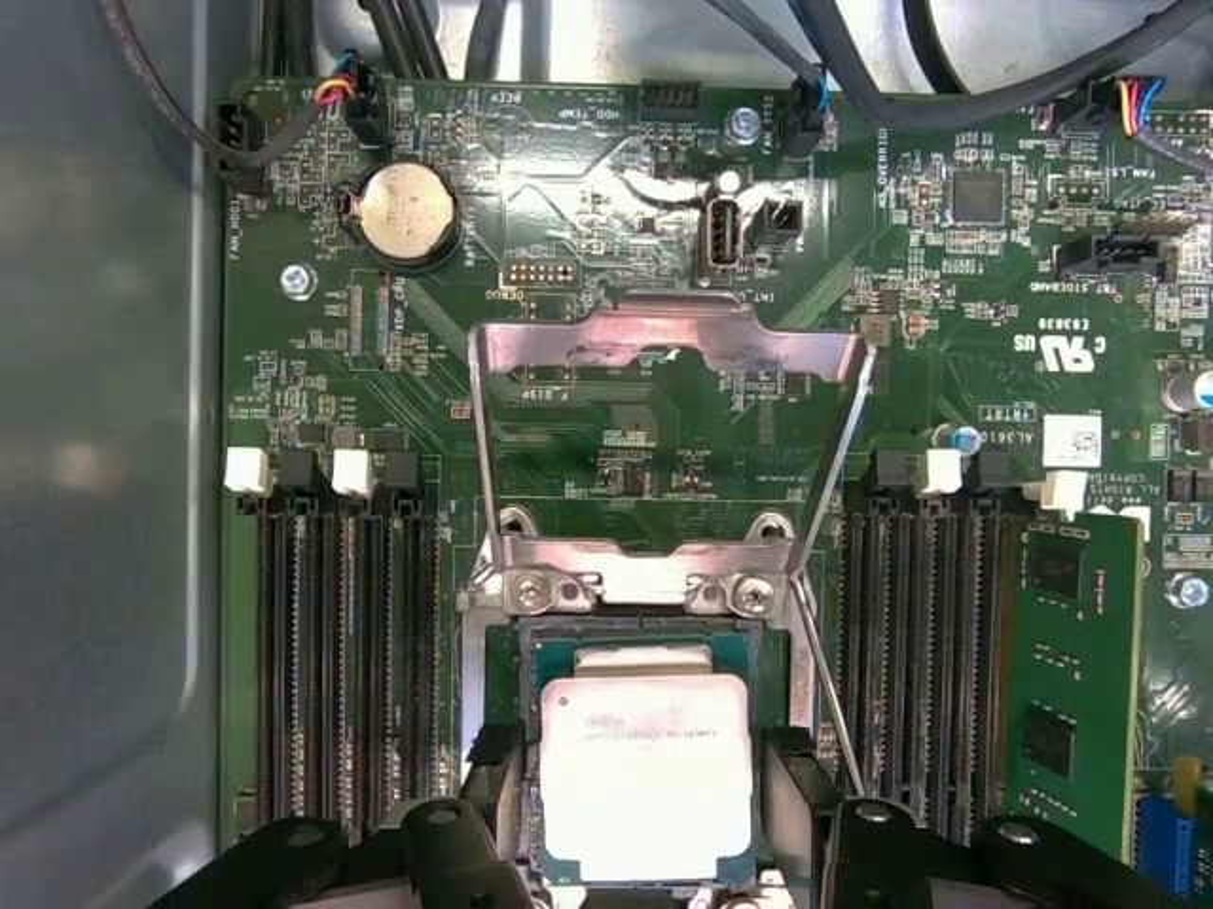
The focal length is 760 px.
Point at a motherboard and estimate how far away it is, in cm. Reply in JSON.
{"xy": [999, 283], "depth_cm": 16.3}
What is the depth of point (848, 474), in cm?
16.2
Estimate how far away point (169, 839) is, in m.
0.15
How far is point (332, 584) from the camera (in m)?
0.16
